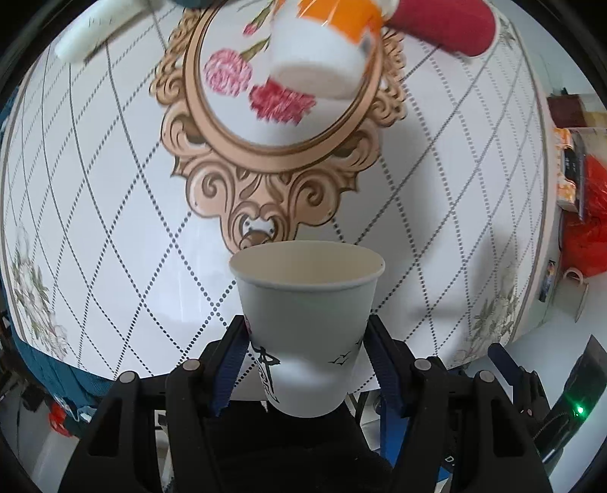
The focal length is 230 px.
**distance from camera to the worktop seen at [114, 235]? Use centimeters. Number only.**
17.2

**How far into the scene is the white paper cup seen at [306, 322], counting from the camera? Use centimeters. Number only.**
8.1

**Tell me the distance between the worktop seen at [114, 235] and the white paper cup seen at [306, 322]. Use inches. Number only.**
8.5

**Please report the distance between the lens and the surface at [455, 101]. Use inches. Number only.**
7.2

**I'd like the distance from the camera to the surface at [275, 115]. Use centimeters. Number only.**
17.1

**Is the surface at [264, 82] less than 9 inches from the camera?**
Yes

